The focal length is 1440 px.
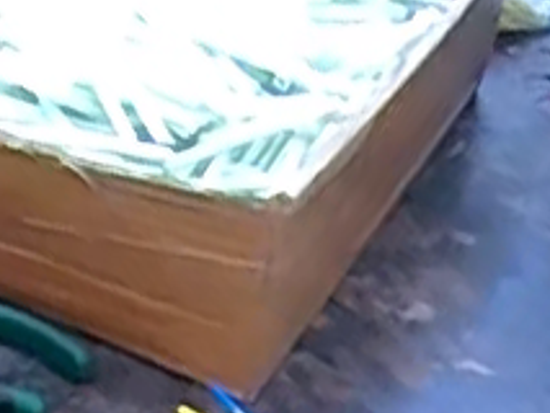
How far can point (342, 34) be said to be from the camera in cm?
65.4

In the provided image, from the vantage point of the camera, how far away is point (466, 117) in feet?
2.51

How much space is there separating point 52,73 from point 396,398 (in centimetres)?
18.5

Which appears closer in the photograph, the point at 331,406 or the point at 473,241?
the point at 331,406

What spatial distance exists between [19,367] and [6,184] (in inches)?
2.75

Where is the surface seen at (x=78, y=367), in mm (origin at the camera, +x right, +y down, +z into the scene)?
(-74, 61, 542)

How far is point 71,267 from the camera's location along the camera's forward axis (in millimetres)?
560

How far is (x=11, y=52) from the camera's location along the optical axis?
0.58 m

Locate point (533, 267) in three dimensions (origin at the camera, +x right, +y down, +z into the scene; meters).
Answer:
(0.112, 0.026, 0.645)

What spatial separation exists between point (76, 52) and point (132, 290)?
0.10 metres

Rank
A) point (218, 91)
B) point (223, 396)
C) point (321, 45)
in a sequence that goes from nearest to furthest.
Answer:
1. point (223, 396)
2. point (218, 91)
3. point (321, 45)

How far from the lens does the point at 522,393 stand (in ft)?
1.88

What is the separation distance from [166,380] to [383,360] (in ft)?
0.30

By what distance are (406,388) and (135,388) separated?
0.11m

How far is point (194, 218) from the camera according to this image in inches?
20.07

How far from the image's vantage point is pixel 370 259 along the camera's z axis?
0.64 m

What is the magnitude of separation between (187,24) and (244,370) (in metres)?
0.15

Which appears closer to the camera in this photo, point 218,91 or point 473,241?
point 218,91

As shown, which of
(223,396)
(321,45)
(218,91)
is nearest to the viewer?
(223,396)

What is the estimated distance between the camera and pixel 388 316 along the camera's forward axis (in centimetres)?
60.5

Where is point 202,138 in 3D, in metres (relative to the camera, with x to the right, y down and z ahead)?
(-0.028, -0.026, 0.555)

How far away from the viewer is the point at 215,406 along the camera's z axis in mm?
523
